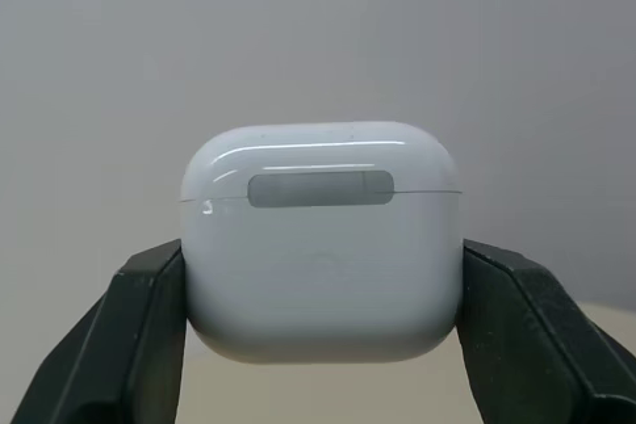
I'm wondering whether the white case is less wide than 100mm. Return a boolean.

true

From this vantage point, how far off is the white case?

87mm

